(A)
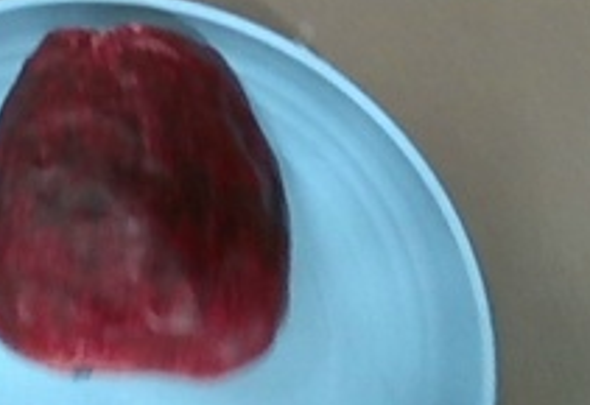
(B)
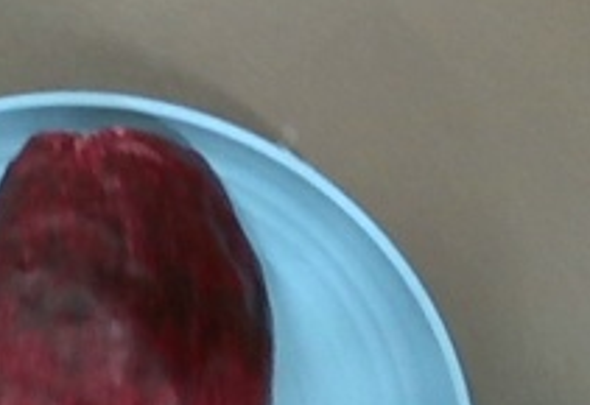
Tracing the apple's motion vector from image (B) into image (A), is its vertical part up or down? Up
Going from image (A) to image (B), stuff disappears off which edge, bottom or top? Bottom
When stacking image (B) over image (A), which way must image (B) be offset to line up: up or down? Up
